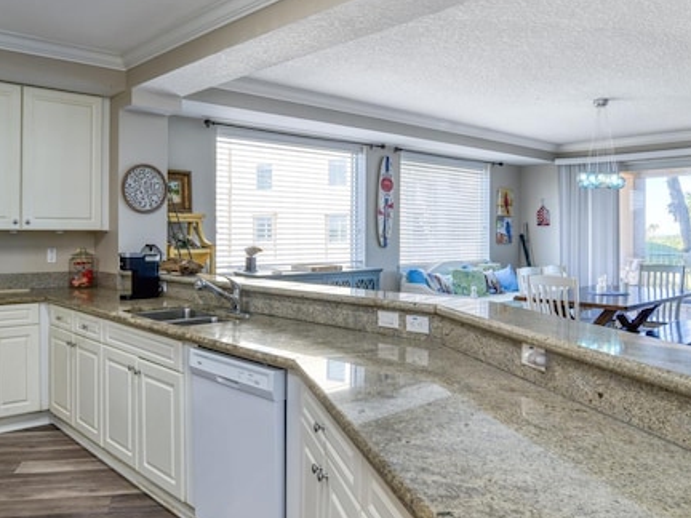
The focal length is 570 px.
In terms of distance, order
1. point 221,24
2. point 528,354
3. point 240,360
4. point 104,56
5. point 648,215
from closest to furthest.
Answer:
point 528,354, point 240,360, point 221,24, point 104,56, point 648,215

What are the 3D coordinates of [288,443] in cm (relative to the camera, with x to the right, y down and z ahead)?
(-20, 65, 201)

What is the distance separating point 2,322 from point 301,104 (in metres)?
2.89

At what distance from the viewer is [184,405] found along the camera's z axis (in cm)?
246

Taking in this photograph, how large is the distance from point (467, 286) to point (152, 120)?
3919mm

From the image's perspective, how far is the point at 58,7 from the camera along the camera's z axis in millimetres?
3016

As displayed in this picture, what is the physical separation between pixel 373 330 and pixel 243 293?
93cm

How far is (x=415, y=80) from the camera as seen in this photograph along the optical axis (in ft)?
15.1

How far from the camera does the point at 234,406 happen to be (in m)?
2.19

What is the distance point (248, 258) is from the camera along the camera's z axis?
5.01 m

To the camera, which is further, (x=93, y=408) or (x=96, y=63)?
(x=96, y=63)

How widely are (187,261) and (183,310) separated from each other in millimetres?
838

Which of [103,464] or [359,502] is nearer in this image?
[359,502]

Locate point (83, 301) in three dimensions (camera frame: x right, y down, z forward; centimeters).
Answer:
(-159, 26, 344)

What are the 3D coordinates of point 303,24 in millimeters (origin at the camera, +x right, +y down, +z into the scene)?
(-202, -1109, 2697)

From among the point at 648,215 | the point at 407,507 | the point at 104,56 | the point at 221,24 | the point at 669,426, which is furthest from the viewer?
the point at 648,215

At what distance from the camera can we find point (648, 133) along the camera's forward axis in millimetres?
6851

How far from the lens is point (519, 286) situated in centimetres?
726

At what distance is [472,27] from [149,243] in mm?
2646

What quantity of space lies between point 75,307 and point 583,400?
2806 millimetres

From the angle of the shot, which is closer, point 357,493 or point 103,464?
point 357,493

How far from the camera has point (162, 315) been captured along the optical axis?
311 centimetres

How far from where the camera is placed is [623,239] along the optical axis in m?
7.62
